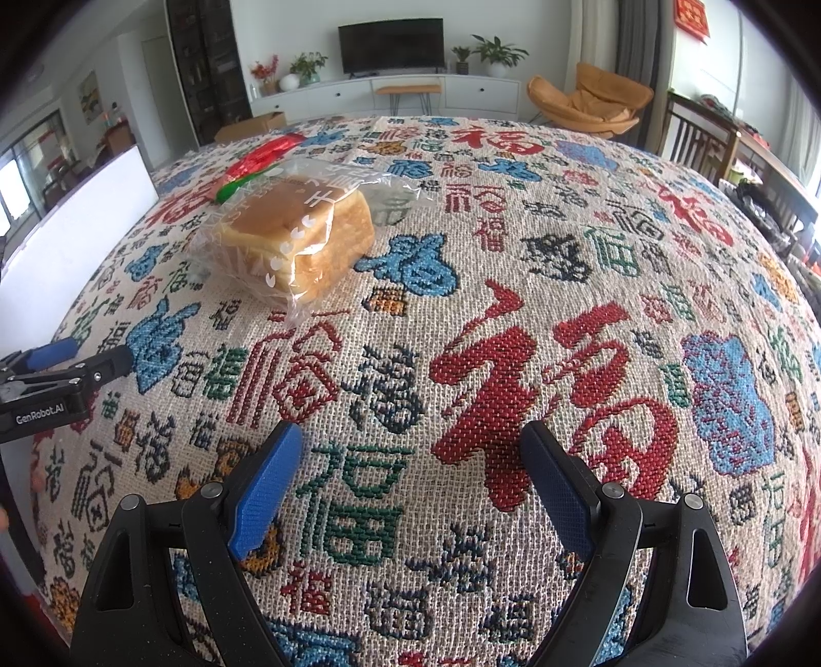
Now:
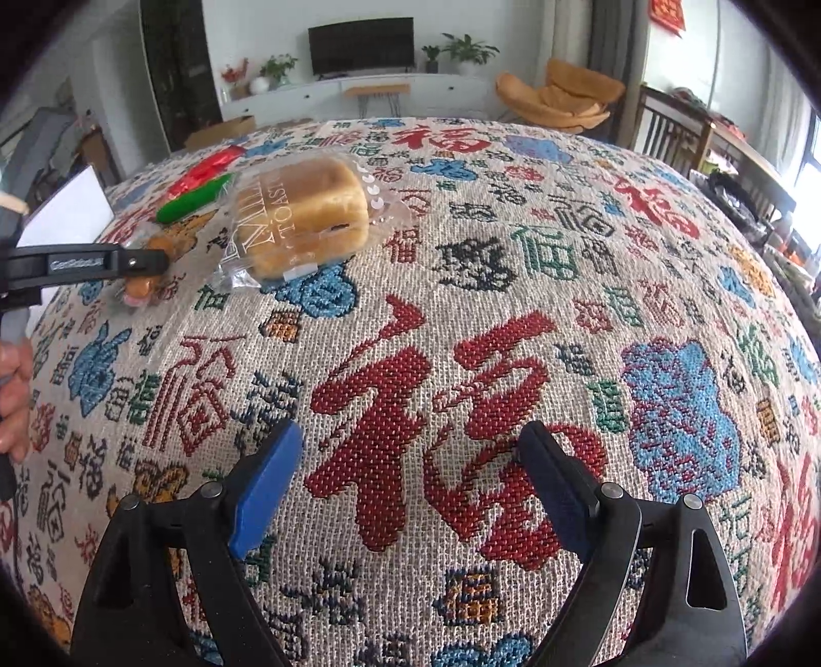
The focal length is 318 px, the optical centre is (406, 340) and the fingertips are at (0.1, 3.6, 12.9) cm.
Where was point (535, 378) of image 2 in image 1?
[620, 358]
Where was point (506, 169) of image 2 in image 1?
[564, 172]
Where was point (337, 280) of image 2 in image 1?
[435, 263]
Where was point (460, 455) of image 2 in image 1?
[569, 422]
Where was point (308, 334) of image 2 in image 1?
[416, 309]
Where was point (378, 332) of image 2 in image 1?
[485, 311]
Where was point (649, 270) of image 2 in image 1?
[696, 272]
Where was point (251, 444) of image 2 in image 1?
[368, 414]
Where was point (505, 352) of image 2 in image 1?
[593, 334]
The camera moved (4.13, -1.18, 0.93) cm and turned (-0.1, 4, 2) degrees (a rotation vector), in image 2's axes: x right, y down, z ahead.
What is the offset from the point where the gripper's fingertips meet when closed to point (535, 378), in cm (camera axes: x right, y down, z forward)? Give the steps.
Match in image 1: (620, 358)
Lens distortion: too large to triangulate
Estimated depth ≈ 13.2 cm
Right of the camera ≈ 5.7 cm
Down from the camera ≈ 1.7 cm
Offset = (right, down, depth) - fingertips = (5.7, 1.7, 13.2) - (0.1, 3.6, 12.9) = (5.6, -1.9, 0.3) cm
Would the fingertips close on that exact spot? no
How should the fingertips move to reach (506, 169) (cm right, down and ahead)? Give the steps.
Match in image 1: (564, 172)
Lens distortion: too large to triangulate
Estimated depth ≈ 27.2 cm
Right of the camera ≈ 10.0 cm
Down from the camera ≈ -17.0 cm
Offset = (right, down, depth) - fingertips = (10.0, -17.0, 27.2) - (0.1, 3.6, 12.9) = (9.9, -20.6, 14.3) cm
Would the fingertips close on that exact spot? no
